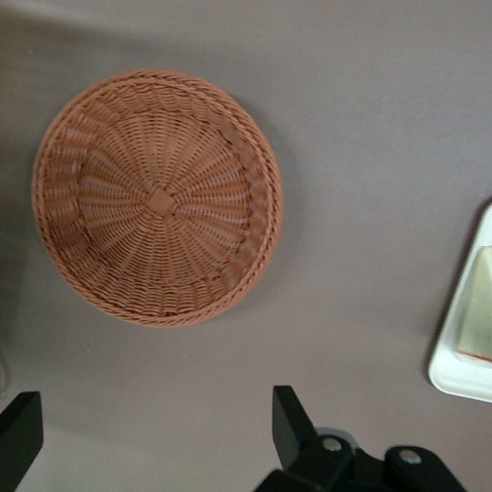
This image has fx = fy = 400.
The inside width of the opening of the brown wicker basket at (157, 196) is 27.4 centimetres.
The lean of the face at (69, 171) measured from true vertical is 36 degrees.
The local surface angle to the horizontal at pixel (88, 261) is 53 degrees.
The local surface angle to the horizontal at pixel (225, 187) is 5 degrees.
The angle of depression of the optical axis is 76 degrees.
